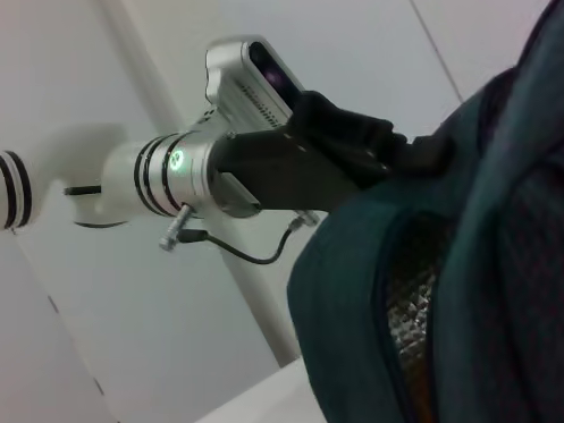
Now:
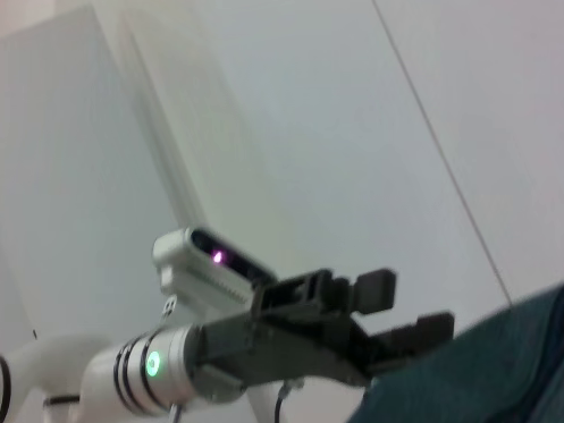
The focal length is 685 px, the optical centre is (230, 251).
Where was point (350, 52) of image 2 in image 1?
out of view
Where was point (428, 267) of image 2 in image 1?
[391, 98]
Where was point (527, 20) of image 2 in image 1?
out of view
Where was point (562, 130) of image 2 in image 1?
out of view
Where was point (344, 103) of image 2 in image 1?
out of view
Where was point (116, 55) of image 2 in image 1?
out of view
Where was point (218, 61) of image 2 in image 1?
out of view
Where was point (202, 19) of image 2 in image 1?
out of view
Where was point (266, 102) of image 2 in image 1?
out of view
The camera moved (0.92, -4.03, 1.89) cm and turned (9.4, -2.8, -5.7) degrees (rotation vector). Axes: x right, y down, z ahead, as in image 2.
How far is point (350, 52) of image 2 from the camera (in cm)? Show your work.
Match in image 1: out of view, so can't triangulate
Depth by eye ≈ 76.4 cm
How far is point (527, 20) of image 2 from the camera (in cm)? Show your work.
Match in image 1: out of view, so can't triangulate
Depth by eye ≈ 55.6 cm
